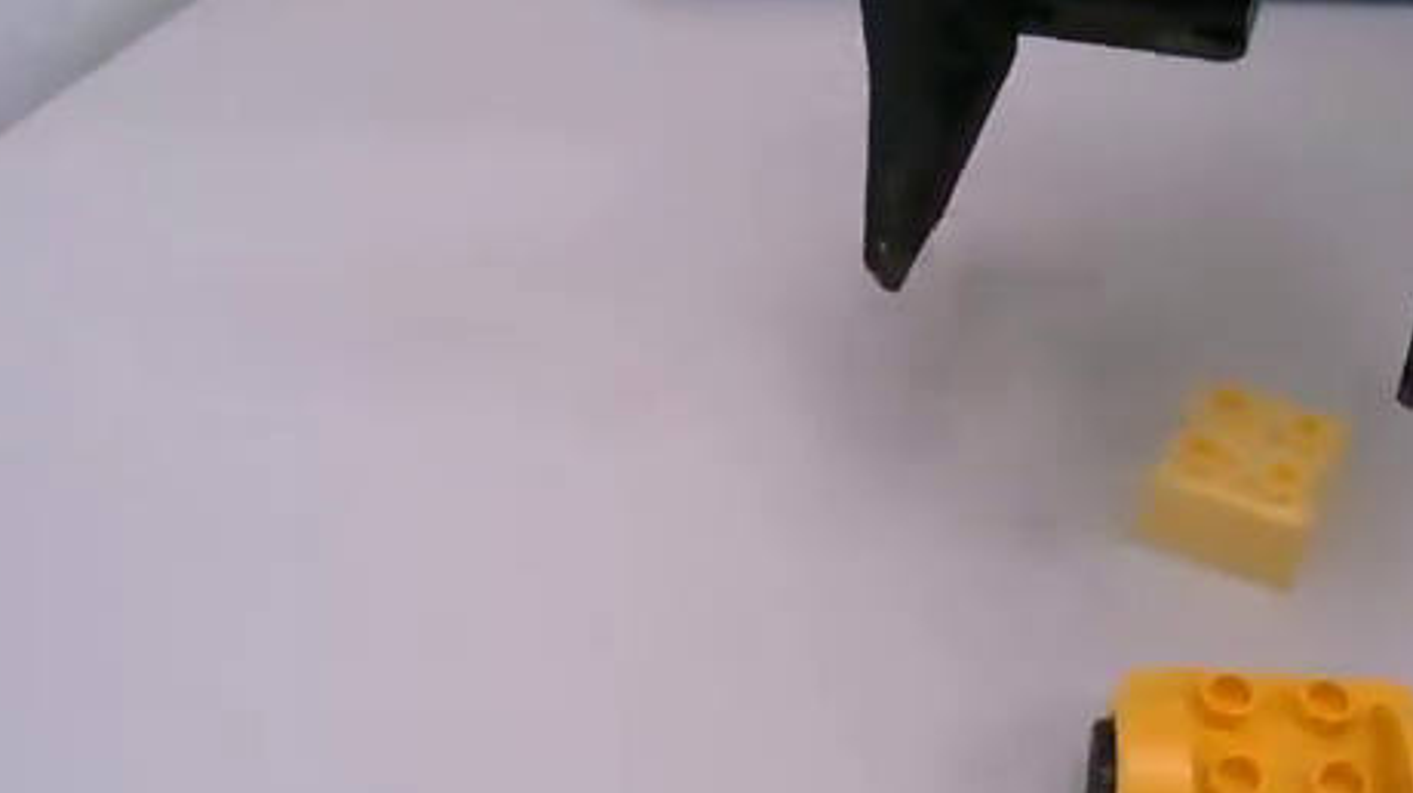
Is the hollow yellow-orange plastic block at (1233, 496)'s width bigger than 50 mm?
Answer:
no
